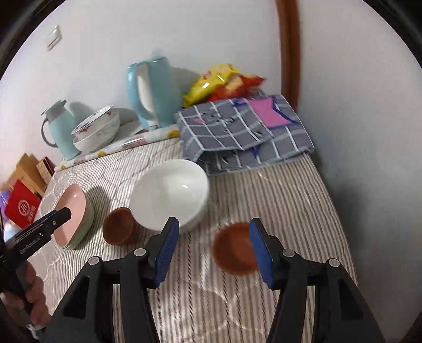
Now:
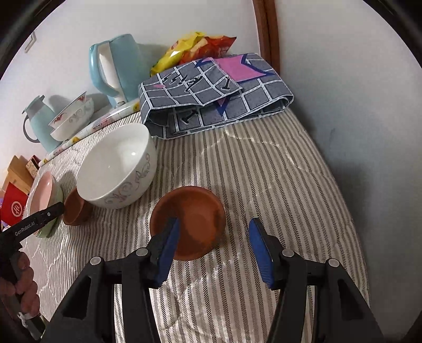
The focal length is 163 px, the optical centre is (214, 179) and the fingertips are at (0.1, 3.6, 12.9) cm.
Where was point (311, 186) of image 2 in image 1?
[321, 222]
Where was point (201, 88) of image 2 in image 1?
[238, 130]
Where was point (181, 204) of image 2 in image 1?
[231, 234]
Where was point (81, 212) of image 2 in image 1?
[130, 234]
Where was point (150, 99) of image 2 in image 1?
[198, 138]
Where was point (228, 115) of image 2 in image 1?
[261, 159]
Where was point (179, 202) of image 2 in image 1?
[229, 233]
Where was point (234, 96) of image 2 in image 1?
[266, 142]
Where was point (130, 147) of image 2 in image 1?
[182, 181]
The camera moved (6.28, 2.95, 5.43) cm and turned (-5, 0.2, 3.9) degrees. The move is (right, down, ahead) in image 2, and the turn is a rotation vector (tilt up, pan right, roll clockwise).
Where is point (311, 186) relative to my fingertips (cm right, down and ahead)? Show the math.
Same point in image 1: (321, 222)
Lens distortion: too large to triangulate
Depth by eye ≈ 16.6 cm
Right of the camera ≈ 11.3 cm
Down from the camera ≈ 0.7 cm
From the fingertips = (right, down, depth) − fingertips = (11.3, 0.7, 16.6) − (0.1, 3.6, 12.9) = (11.2, -2.9, 3.7) cm
Would the fingertips close on that exact spot? no
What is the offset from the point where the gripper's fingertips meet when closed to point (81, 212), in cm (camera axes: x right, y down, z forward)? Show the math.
Same point in image 1: (130, 234)
Lens distortion: too large to triangulate
Depth by eye ≈ 17.0 cm
Right of the camera ≈ -18.9 cm
Down from the camera ≈ 4.6 cm
From the fingertips = (right, down, depth) − fingertips = (-18.9, 4.6, 17.0) − (0.1, 3.6, 12.9) = (-19.0, 1.0, 4.1) cm
Would the fingertips close on that exact spot? no
